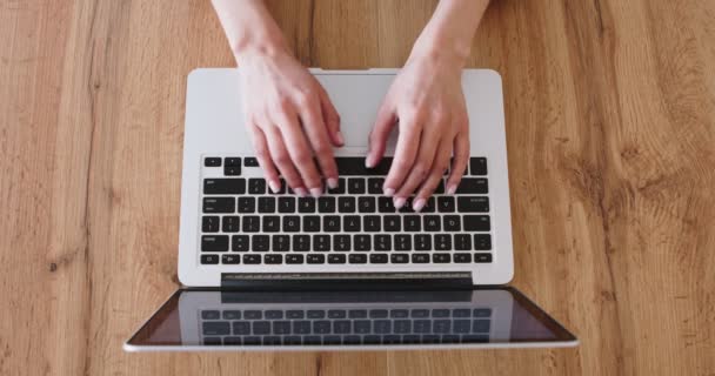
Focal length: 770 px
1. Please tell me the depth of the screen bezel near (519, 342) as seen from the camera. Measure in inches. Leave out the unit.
23.2
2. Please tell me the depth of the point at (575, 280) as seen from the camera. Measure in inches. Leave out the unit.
27.8
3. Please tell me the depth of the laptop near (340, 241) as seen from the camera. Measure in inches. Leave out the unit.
27.2
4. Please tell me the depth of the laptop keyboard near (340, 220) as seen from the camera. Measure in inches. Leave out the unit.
27.4
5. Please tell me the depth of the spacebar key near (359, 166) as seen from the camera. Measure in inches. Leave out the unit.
27.9
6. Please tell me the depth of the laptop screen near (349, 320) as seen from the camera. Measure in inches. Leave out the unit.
24.7
